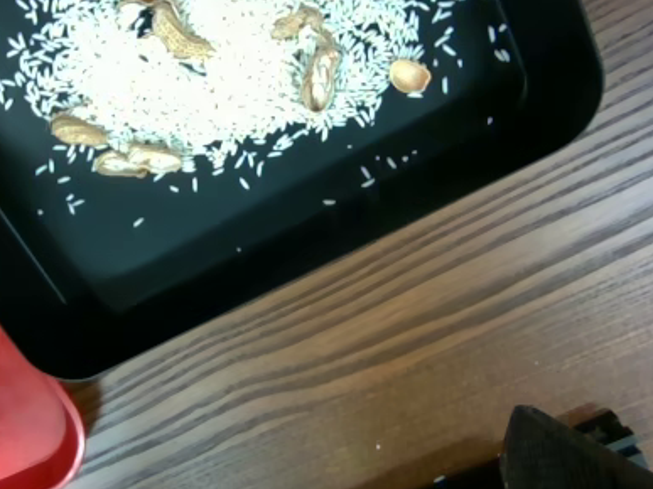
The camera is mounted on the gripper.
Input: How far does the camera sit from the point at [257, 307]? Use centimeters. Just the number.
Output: 28.3
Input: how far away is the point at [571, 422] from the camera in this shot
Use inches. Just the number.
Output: 13.0
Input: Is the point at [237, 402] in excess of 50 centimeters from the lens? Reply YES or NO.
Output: NO
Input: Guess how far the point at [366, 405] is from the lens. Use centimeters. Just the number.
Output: 31.1
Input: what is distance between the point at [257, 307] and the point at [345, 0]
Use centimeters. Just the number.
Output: 15.2
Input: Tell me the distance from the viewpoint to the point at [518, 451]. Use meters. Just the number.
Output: 0.097
